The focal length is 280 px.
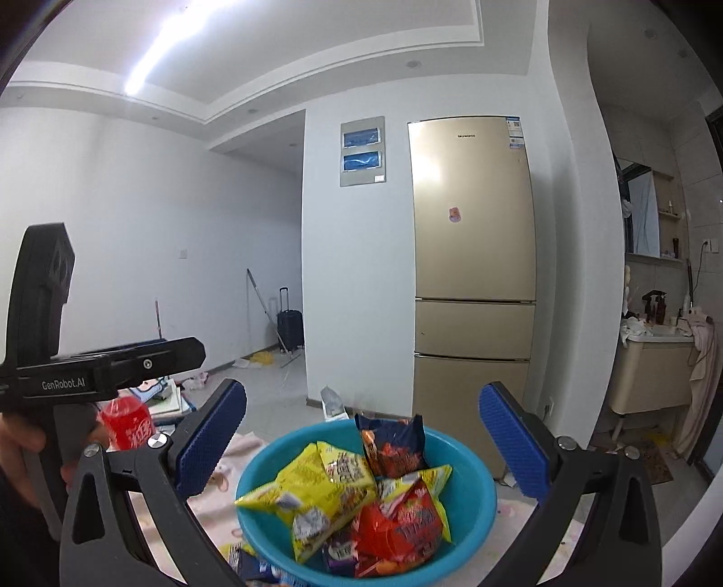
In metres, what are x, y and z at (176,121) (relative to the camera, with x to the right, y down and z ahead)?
(-1.628, -1.590, 1.662)

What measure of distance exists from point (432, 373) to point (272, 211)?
115.26 inches

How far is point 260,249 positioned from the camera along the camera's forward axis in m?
3.169

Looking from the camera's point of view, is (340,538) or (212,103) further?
(212,103)

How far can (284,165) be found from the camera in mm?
3194

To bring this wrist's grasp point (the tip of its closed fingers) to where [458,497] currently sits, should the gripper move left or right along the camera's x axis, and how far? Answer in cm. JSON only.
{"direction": "right", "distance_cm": 14.3}

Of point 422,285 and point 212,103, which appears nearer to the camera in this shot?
point 422,285

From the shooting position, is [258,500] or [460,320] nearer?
[258,500]

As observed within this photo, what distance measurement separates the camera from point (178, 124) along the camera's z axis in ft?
5.655

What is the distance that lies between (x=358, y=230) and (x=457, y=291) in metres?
0.905

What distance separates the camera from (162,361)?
4.48 inches

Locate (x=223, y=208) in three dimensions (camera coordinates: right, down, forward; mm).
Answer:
(-1469, -993, 2594)

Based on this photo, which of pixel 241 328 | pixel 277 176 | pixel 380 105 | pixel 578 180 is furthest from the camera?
pixel 277 176

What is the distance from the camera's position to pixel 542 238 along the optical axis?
134.7 centimetres

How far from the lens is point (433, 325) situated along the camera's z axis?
1156 millimetres

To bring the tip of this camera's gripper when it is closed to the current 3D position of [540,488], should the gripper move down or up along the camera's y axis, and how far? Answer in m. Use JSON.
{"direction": "down", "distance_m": 0.019}

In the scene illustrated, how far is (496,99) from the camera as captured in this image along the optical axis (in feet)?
4.222

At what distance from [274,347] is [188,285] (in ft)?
4.952

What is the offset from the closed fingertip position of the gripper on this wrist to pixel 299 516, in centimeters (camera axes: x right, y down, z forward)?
(-7.0, 20.6, 10.9)

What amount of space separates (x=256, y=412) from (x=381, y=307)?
125.1 cm

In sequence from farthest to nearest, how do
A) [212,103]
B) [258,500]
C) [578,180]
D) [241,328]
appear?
[241,328]
[212,103]
[578,180]
[258,500]

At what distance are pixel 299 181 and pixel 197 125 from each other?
196.7 centimetres

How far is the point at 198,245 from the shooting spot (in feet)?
7.775

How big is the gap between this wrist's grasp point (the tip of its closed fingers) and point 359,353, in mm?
1797

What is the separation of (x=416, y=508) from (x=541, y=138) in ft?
6.268

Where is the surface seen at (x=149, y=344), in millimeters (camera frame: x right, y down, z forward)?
(-112, 23, 115)

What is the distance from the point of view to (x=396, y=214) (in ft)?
5.480
